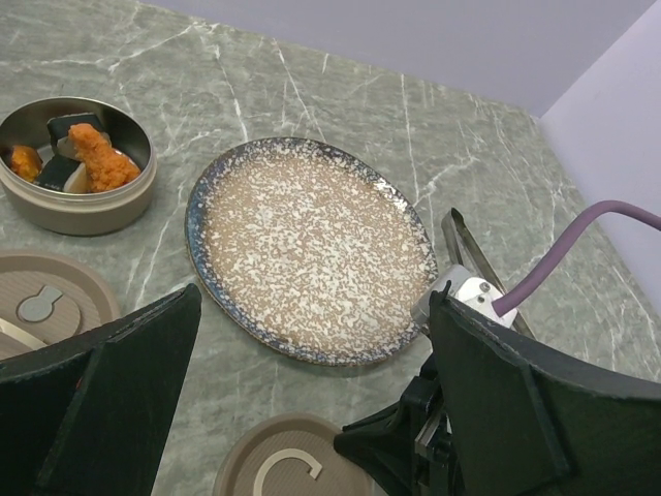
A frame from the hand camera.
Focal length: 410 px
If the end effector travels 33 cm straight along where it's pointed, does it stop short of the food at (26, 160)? No
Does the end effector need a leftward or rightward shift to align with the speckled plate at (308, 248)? Left
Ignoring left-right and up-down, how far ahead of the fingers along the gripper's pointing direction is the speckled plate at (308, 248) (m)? 0.185 m
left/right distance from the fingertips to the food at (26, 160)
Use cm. Left: 21.9 cm
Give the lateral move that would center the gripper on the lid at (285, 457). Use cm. Left: 2.6 cm
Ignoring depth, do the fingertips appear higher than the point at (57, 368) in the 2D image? Yes
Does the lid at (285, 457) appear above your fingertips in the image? No
